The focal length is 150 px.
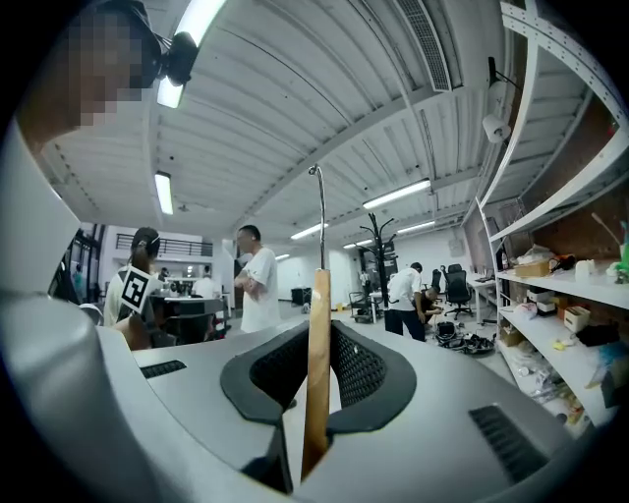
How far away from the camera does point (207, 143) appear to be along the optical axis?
133.0 centimetres

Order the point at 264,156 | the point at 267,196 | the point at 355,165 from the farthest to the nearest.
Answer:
1. the point at 267,196
2. the point at 355,165
3. the point at 264,156

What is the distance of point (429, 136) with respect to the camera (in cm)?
142.8

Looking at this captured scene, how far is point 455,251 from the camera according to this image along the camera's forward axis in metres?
4.315

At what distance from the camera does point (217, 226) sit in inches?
149.70

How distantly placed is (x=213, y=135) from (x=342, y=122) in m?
1.500

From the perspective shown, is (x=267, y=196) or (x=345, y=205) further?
(x=345, y=205)

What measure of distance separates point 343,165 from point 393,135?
0.854m

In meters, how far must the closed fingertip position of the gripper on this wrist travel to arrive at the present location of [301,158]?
2.255

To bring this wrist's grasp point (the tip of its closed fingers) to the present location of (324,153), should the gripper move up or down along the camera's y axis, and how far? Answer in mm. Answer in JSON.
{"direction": "up", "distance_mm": 1244}

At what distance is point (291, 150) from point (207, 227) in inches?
141.01

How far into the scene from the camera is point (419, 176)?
2.309 meters

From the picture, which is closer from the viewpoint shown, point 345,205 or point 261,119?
point 261,119

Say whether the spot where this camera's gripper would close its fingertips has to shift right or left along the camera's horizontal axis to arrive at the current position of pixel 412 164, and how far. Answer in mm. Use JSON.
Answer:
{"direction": "right", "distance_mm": 1536}

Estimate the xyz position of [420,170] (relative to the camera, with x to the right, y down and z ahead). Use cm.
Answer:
(178.2, -142.6, 215.0)

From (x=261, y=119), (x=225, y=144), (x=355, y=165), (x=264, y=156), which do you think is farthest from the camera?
(x=355, y=165)

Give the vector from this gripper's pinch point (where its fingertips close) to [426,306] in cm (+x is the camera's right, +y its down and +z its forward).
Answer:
(198.9, 98.7, 222.0)

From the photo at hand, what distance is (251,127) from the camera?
128.5cm

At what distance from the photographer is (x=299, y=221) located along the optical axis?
4.100 meters

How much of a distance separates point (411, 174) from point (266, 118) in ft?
8.115

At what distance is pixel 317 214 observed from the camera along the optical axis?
3.786 metres

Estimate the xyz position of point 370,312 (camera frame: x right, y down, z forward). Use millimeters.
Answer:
(1317, 1645, 3619)

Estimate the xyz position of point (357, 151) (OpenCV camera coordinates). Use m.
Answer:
(0.523, -1.385, 1.820)

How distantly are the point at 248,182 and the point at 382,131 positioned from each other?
217.1cm

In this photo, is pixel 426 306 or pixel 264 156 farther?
pixel 426 306

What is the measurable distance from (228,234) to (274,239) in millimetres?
1613

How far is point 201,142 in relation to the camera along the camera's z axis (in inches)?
50.53
